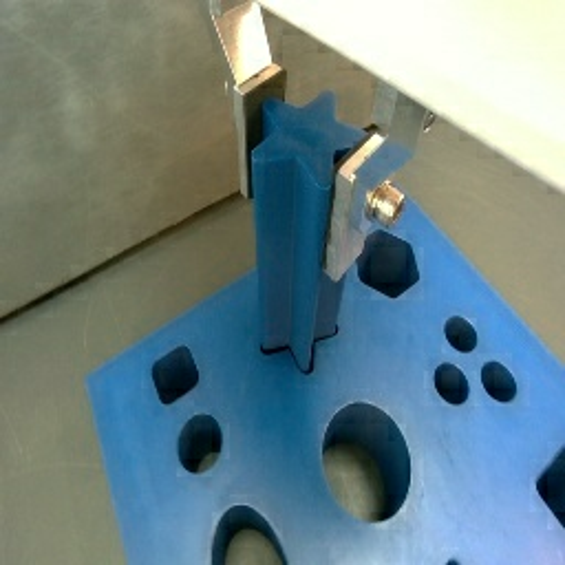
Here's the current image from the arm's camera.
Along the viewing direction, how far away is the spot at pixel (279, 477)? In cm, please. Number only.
16.4
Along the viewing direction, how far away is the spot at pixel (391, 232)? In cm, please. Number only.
23.5
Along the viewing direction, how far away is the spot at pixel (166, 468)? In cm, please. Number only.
16.6
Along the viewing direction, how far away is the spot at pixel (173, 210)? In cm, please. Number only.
30.1
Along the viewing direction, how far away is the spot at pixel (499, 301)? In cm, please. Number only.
21.0
